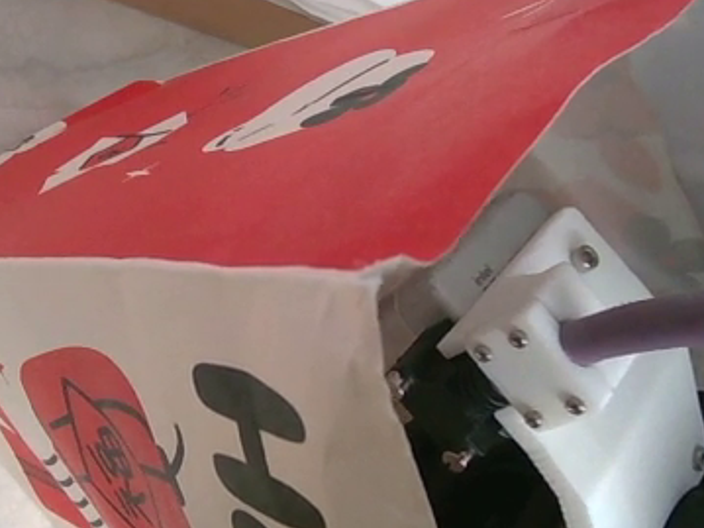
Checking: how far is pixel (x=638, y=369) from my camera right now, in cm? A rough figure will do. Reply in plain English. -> The distance from the camera to pixel (x=638, y=369) is 16 cm.
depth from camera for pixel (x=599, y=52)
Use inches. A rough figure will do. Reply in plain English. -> Seen from the camera, pixel (x=599, y=52) lies at a depth of 3 in.
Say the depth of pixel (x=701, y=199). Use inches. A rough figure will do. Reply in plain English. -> Pixel (x=701, y=199) is at a depth of 6 in.
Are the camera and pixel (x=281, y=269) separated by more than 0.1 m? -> No.
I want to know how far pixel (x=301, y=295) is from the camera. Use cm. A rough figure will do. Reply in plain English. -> The camera sees pixel (x=301, y=295) at a depth of 7 cm.
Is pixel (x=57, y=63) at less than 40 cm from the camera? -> Yes.
